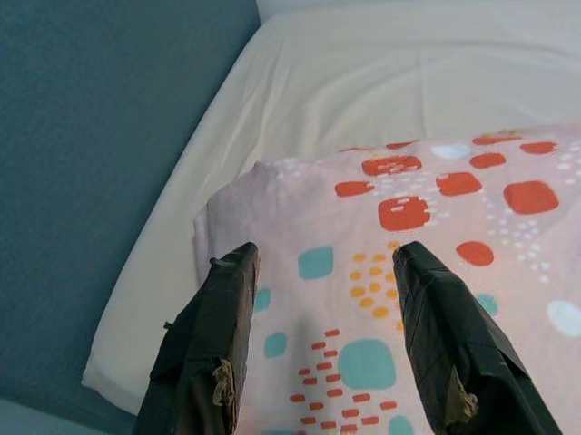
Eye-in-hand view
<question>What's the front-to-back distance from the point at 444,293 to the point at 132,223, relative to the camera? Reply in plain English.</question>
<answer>by 44.7 cm</answer>
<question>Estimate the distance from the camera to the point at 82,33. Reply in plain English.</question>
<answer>It's about 41.8 cm away.</answer>
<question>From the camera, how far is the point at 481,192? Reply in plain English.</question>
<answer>Somewhere near 25.6 cm.</answer>
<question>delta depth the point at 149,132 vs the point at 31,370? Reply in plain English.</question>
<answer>Looks like 15.1 cm.</answer>
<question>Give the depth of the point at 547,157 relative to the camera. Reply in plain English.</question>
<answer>26.5 cm, roughly.</answer>
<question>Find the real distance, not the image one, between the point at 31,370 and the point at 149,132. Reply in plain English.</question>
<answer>About 33.1 cm, straight-line.</answer>
